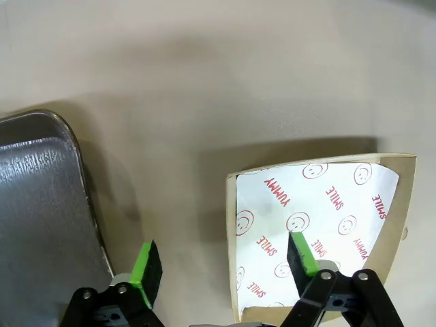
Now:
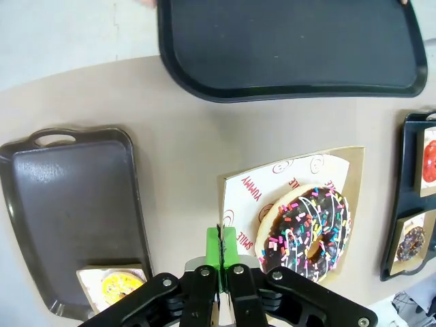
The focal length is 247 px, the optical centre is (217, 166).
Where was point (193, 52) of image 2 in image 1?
out of view
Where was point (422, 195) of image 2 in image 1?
out of view
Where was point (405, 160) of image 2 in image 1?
out of view
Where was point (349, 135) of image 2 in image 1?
out of view
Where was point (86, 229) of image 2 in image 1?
[39, 291]
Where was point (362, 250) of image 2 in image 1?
out of view
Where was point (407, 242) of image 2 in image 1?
out of view
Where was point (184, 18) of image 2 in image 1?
out of view
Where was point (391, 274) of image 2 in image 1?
out of view
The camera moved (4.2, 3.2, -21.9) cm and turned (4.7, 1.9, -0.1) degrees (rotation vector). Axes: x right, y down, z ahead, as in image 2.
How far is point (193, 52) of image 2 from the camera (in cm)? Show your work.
In image 1: out of view, so can't triangulate
Depth ≈ 34.4 cm
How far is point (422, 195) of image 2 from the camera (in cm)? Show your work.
In image 1: out of view, so can't triangulate
Depth ≈ 38.8 cm
